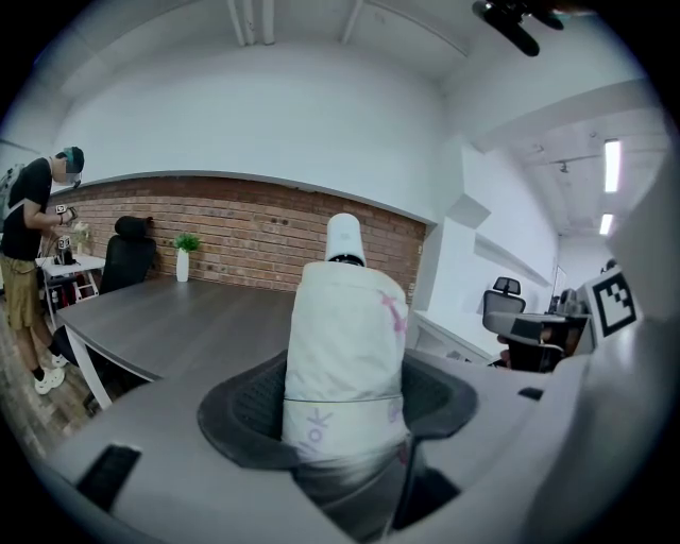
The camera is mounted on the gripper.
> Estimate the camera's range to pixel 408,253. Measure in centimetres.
122.2cm
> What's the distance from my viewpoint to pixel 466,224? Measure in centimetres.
109.5cm
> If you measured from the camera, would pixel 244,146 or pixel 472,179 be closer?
Pixel 244,146
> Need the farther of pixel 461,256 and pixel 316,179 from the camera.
Pixel 461,256
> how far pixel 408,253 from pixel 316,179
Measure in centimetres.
87.5cm
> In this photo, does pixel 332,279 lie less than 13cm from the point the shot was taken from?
Yes
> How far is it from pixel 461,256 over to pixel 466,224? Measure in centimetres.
27.3cm
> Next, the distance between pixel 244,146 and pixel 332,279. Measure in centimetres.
114.3cm
